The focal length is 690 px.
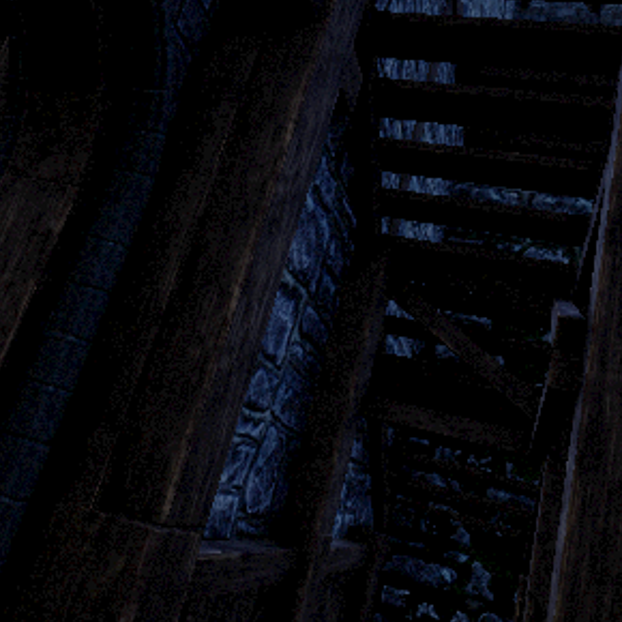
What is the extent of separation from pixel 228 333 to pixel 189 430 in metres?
0.34

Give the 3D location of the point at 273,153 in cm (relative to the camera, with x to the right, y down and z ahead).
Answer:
(-14, -62, 258)

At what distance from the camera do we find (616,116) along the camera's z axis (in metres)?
2.49

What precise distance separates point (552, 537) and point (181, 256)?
260 centimetres

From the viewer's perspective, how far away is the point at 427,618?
7.39m

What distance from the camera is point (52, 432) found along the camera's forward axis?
2.30m

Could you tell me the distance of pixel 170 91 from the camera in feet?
8.12

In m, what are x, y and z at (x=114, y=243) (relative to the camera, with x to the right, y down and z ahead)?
(-0.68, -0.25, 2.42)

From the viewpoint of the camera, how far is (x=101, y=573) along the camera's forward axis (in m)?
2.26

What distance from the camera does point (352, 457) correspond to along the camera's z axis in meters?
5.98

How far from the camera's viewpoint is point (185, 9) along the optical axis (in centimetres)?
262

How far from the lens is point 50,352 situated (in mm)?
2327

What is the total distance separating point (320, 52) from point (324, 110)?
0.86ft

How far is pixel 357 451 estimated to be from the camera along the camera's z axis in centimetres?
608

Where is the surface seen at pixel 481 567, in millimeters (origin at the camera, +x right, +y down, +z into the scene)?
(1765, 2563, 7390)

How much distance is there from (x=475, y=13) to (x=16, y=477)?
885 centimetres
